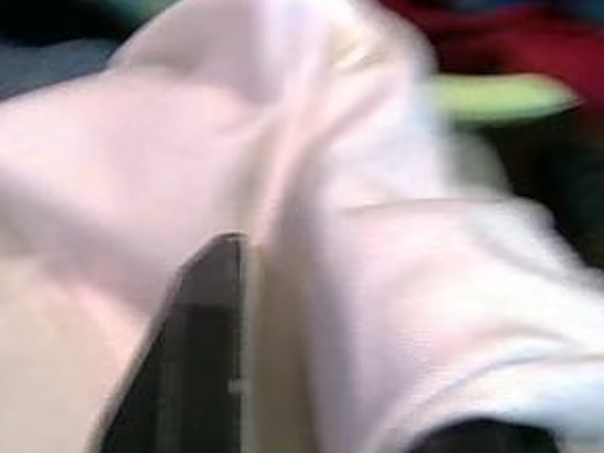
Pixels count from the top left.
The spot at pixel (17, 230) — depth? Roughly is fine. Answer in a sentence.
The spot at pixel (17, 230) sits about 129 millimetres away.
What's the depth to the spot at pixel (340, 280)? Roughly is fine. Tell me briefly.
86 millimetres or so.
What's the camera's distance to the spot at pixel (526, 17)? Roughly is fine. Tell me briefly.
About 300 millimetres.
